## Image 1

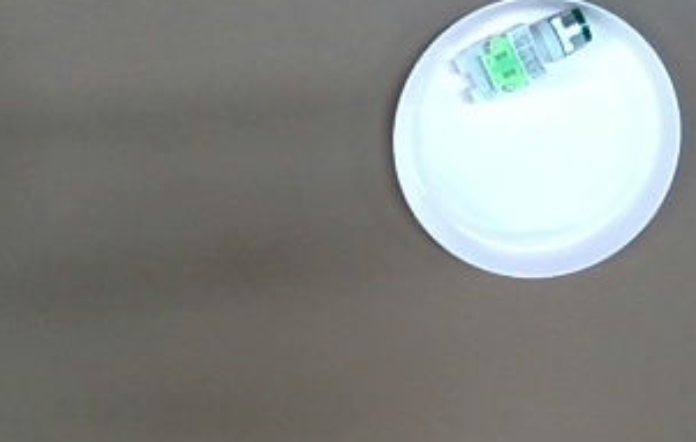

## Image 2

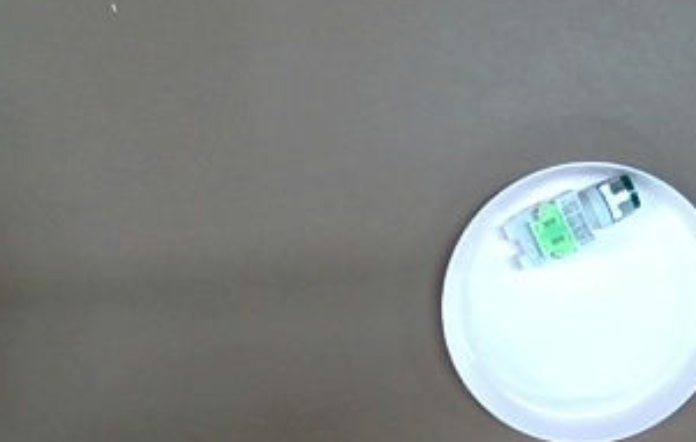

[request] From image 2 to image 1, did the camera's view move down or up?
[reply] down
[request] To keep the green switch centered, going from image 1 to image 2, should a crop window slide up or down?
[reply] down
